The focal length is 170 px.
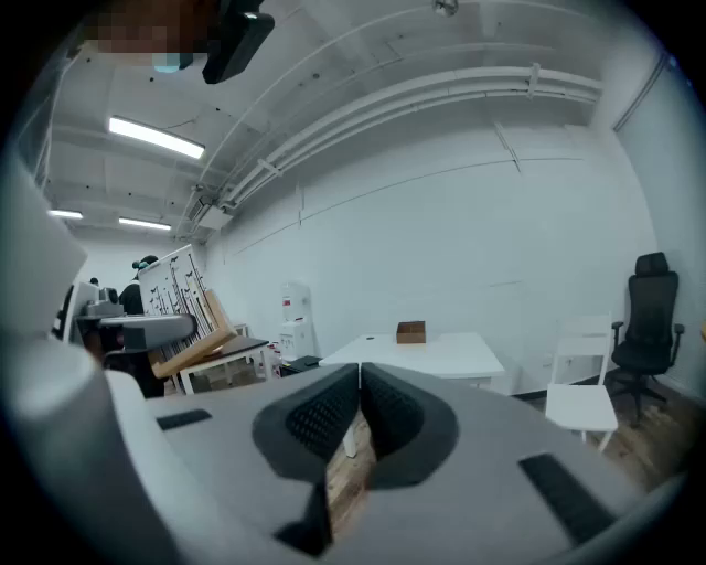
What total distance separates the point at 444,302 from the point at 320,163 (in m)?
2.408

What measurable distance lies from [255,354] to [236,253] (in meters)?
2.267

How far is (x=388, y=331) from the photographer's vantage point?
5.006 feet

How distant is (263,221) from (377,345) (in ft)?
9.375

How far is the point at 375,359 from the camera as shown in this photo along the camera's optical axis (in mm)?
863

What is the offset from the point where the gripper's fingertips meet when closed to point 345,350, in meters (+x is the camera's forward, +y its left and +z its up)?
(0.959, 0.058, -0.419)

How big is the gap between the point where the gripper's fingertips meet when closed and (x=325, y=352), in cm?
196.1

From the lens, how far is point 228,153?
2.102 meters

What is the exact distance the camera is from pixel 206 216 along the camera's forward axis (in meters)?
2.744

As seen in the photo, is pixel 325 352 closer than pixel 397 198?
No

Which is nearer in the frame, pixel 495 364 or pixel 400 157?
pixel 495 364

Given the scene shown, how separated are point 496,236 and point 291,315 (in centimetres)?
216.8

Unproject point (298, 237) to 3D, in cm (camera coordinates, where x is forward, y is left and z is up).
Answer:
(219.0, 78.7, 58.0)

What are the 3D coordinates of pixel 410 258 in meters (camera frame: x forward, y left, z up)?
(1.470, -0.504, 0.193)

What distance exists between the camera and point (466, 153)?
122.6 cm

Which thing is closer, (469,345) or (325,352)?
(469,345)

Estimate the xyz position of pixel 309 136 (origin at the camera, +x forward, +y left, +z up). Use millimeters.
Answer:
(1599, 554, 1728)

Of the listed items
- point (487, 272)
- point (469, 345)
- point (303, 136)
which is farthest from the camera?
point (303, 136)

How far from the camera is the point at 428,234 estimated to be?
4.602ft

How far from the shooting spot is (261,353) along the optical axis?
1355mm

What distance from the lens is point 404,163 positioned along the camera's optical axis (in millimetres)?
1532

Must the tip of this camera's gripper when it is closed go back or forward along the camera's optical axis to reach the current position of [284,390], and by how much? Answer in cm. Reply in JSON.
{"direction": "back", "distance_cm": 3.8}

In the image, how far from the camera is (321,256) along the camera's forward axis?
6.443 ft

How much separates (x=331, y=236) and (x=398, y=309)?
111.7 centimetres

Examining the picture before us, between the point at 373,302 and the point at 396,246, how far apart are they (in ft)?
1.930

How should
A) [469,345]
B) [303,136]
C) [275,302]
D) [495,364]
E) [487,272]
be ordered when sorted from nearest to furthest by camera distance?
[495,364] → [469,345] → [487,272] → [303,136] → [275,302]

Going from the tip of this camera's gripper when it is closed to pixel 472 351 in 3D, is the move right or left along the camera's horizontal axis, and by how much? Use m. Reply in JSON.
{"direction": "right", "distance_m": 0.631}
